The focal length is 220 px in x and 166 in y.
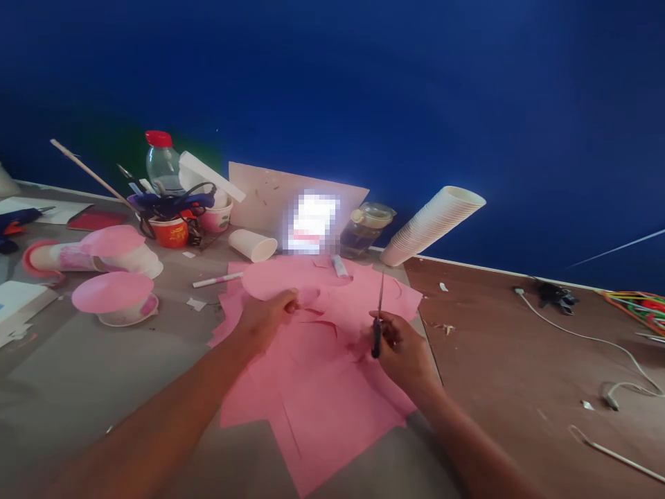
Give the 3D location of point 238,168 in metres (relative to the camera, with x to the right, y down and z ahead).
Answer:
(-0.167, -0.190, 0.371)

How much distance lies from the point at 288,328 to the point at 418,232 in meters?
0.32

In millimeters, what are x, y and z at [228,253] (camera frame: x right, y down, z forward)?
(-205, 11, 412)

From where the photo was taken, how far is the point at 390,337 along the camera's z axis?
318 millimetres

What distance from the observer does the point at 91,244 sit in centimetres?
24.2

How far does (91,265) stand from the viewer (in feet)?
0.91

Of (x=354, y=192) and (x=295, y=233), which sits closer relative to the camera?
(x=354, y=192)

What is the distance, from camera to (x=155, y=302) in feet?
0.97

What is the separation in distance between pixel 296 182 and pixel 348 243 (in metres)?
0.19

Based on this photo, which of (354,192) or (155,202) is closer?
(155,202)

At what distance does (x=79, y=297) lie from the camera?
21.6cm

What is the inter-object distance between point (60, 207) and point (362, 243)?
2.034 ft

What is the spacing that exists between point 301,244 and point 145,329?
1.072ft

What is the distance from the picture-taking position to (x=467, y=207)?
376 mm

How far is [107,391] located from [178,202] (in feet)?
1.20

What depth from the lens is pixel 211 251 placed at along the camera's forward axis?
407 mm

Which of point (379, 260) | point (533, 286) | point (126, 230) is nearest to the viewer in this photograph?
point (126, 230)

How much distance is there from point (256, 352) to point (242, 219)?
1.176ft

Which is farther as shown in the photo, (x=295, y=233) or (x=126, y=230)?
(x=295, y=233)

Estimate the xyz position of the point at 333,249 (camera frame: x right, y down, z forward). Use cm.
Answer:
(0.1, 0.0, 48.2)

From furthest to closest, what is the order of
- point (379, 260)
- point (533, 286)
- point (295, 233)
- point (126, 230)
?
point (533, 286) > point (379, 260) > point (295, 233) > point (126, 230)

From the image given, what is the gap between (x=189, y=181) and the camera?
13.11 inches

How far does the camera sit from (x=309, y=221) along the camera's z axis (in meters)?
0.47
